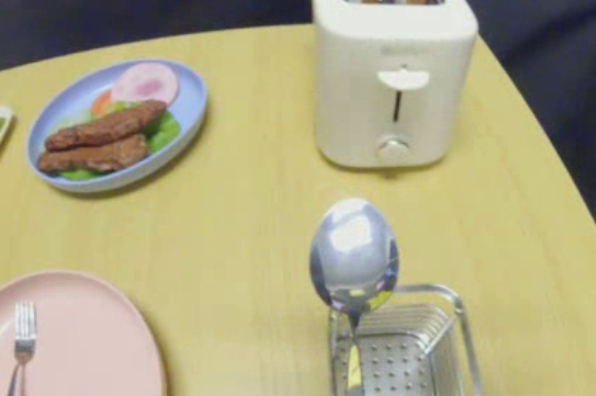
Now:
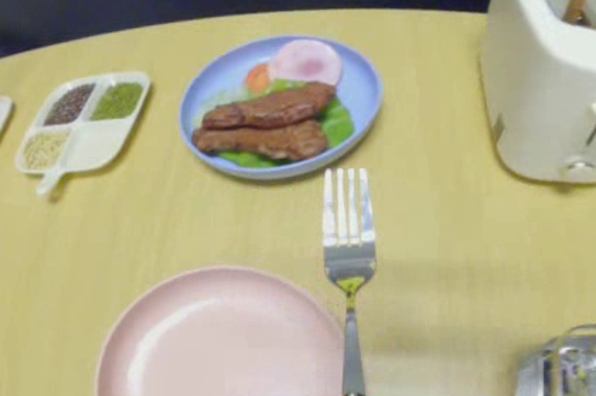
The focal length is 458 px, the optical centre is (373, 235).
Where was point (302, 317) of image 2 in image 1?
[121, 314]
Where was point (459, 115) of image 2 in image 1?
[285, 117]
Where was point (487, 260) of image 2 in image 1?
[303, 251]
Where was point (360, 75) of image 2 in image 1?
[191, 89]
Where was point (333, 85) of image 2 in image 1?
[167, 102]
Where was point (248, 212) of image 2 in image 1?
[84, 224]
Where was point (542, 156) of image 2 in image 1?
[353, 139]
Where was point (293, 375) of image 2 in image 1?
[110, 374]
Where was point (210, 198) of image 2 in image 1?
[52, 214]
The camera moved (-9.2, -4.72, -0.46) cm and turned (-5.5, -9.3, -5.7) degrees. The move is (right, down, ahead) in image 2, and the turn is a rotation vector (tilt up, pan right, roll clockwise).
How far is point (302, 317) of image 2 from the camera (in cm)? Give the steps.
Match in image 1: (121, 314)
Lens distortion: too large to triangulate
Depth by eye ≈ 32.9 cm
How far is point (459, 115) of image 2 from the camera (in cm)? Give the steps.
Match in image 1: (285, 117)
Lens distortion: too large to triangulate
Depth by eye ≈ 45.9 cm
